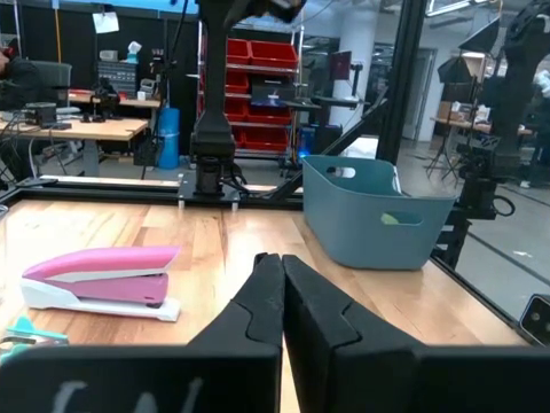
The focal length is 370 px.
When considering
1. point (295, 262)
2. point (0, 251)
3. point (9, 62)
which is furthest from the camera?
point (9, 62)

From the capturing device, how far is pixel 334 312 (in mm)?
71

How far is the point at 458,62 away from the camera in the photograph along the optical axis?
473.4 centimetres

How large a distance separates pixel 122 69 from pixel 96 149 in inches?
99.38

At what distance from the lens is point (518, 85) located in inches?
29.78

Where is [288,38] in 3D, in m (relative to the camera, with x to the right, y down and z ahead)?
(0.149, -1.997, 4.438)

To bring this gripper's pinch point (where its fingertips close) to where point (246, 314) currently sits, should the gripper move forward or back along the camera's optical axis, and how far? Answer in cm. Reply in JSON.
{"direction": "back", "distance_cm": 4.1}

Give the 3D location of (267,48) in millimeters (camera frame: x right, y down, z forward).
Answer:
(-93, -1804, 4259)

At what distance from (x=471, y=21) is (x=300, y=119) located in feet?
9.27

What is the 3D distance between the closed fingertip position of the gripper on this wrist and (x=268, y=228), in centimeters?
56.7

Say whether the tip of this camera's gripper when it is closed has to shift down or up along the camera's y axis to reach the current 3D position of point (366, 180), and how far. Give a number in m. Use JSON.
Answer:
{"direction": "up", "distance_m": 0.071}

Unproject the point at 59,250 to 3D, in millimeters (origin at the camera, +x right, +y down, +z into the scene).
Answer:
(-313, 64, 513)

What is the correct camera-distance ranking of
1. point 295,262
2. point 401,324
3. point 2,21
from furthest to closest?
point 2,21 → point 401,324 → point 295,262

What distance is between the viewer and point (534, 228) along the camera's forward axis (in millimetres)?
3566

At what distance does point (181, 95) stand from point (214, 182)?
4123 millimetres

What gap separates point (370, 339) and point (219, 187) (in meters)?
0.72

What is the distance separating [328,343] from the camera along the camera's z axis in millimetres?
62

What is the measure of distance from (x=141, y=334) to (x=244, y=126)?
4.51 metres

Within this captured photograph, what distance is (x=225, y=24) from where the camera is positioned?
65.8 cm

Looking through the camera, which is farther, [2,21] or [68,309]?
[2,21]

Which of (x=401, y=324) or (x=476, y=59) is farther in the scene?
(x=476, y=59)

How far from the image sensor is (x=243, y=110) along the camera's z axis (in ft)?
14.92

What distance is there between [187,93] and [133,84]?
65.0 cm

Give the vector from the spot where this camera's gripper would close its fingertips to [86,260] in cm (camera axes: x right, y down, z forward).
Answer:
(-19.9, 3.7, 26.3)

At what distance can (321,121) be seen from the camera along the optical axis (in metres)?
3.63

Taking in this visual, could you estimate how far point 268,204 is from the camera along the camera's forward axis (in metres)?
0.78

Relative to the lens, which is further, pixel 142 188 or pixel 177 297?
pixel 142 188
